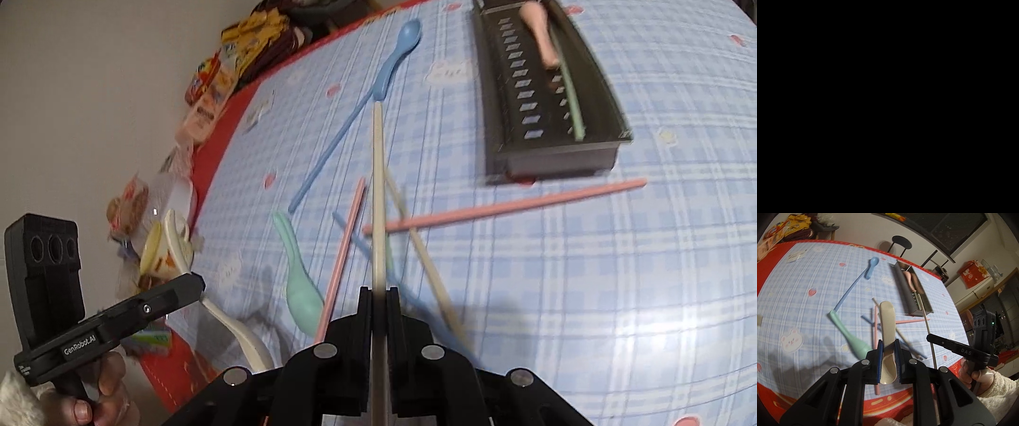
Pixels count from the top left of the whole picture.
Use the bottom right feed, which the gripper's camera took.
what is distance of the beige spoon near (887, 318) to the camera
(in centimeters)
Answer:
10.7 centimetres.
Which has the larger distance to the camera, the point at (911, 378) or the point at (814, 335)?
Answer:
The point at (814, 335).
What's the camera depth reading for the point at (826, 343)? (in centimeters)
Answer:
18.4 centimetres.
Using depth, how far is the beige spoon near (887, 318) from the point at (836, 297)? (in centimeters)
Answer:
20.0 centimetres.
